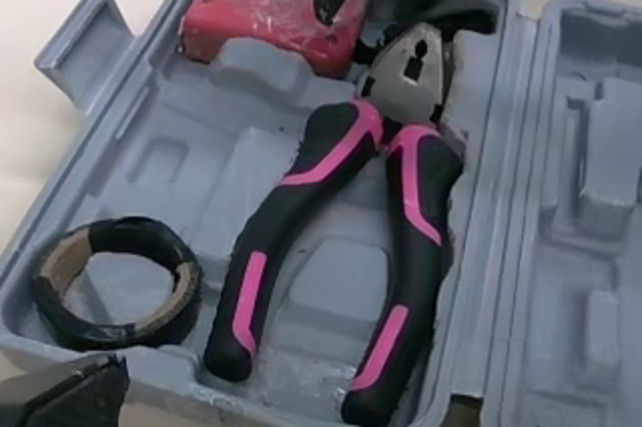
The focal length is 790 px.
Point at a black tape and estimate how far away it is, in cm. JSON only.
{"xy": [147, 239], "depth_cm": 21.4}
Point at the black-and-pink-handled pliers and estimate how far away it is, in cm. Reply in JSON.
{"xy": [398, 109], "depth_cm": 25.2}
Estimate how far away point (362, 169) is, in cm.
24.4
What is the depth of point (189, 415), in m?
0.19
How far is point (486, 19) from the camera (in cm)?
28.7
